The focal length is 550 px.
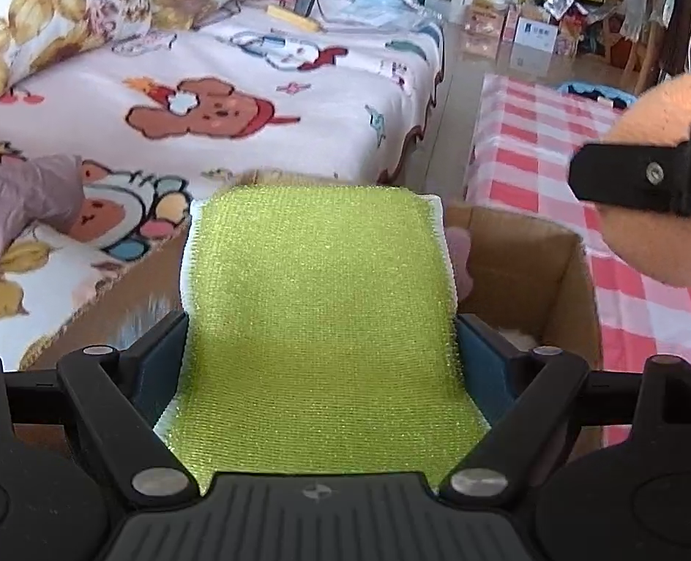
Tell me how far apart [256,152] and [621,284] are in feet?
1.629

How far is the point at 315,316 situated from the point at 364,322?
13 mm

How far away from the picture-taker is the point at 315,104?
877 mm

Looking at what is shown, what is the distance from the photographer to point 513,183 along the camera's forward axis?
0.560 meters

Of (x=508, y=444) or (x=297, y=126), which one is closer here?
(x=508, y=444)

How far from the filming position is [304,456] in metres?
0.119

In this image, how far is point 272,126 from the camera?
2.592ft

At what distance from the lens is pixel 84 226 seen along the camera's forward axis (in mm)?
523

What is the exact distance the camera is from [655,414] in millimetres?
75

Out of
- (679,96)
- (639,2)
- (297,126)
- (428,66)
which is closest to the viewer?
(679,96)

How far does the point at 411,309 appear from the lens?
0.146 metres

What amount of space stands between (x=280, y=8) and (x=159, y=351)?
146.6 centimetres

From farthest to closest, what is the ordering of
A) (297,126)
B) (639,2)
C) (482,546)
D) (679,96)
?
1. (639,2)
2. (297,126)
3. (679,96)
4. (482,546)

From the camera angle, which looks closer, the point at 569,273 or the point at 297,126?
the point at 569,273

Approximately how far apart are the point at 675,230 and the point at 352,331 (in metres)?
0.088

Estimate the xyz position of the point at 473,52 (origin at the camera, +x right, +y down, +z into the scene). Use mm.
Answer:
(867, -1491, 3308)

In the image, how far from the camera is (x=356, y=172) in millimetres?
738

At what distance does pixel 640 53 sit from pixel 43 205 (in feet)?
9.078

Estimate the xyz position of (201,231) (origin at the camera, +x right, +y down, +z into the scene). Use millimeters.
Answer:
(-42, -14, 156)

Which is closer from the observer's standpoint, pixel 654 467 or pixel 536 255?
pixel 654 467

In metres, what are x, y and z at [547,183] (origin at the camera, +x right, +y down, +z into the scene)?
(0.228, -0.103, 0.573)

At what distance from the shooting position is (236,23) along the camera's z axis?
121.8 cm

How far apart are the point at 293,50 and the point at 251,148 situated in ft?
1.766
